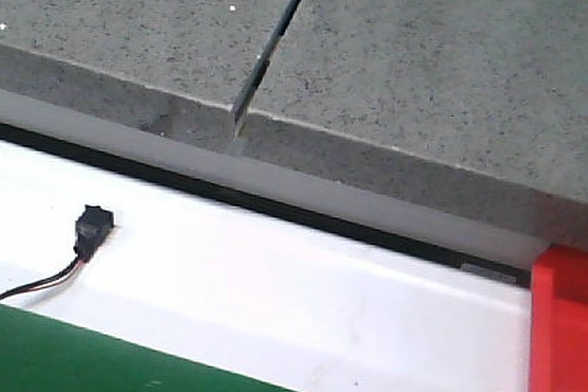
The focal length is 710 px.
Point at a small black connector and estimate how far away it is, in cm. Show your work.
Pixel: (95, 224)
Opposite edges: (78, 254), (102, 210)
Size in the image = sqrt((102 - 78)**2 + (254 - 210)**2) = 50 px
True size ~ 3.6 cm
Depth = focal length * true size / size in the image = 710 * 3.6 / 50 = 51.1 cm
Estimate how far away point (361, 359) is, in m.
0.449
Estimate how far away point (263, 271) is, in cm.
48.8
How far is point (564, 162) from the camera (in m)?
0.448
